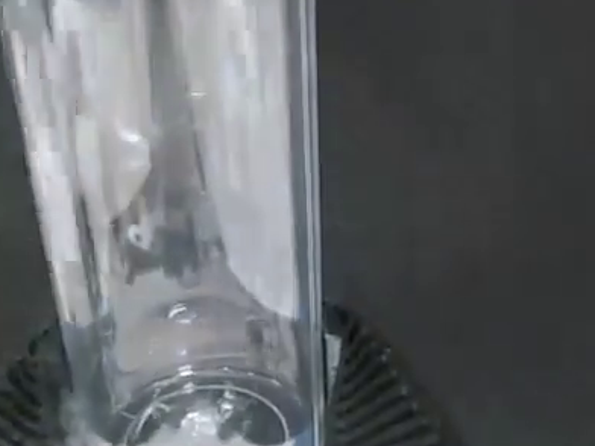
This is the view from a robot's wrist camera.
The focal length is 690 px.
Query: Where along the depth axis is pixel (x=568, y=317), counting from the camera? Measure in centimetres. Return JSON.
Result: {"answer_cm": 23.3}
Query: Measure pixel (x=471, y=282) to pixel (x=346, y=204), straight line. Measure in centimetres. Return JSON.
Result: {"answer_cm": 5.0}
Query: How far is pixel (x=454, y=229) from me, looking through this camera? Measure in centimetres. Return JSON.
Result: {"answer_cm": 21.3}
